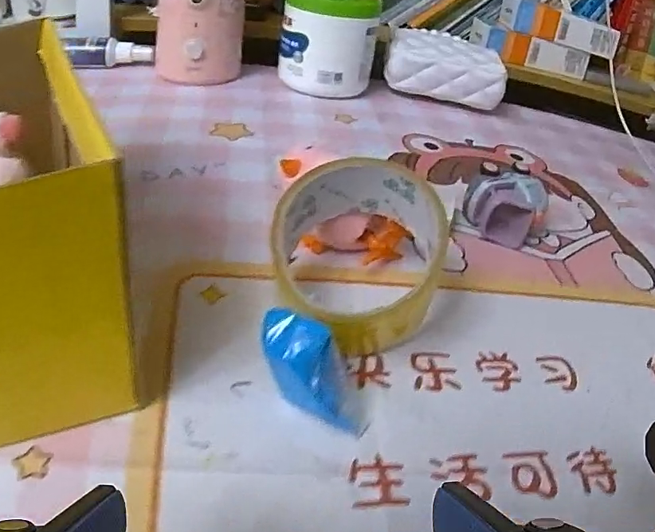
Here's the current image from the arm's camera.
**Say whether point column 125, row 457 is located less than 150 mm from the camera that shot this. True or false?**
False

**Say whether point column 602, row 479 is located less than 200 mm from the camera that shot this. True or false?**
False

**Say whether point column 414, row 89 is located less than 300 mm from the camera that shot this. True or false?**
False

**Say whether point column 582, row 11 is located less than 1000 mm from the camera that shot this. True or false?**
True

